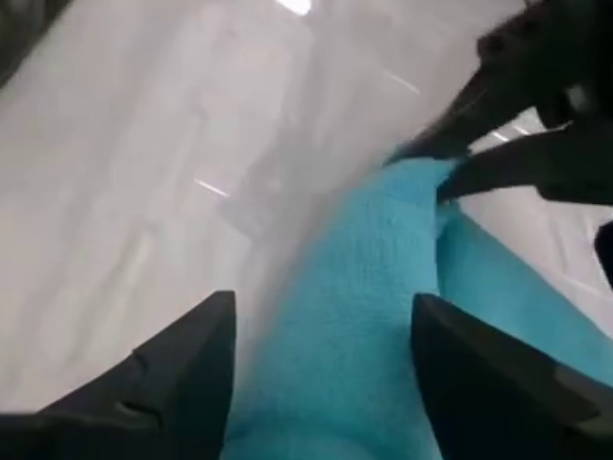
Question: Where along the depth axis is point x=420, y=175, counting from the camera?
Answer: Approximately 7.1 inches

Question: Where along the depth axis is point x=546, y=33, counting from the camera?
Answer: Approximately 6.9 inches

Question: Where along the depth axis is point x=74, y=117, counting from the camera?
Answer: Approximately 6.4 inches

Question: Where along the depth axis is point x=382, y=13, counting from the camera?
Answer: Approximately 12.4 inches

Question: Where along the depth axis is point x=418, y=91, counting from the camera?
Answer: Approximately 11.2 inches

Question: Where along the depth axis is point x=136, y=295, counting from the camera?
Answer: Approximately 5.6 inches

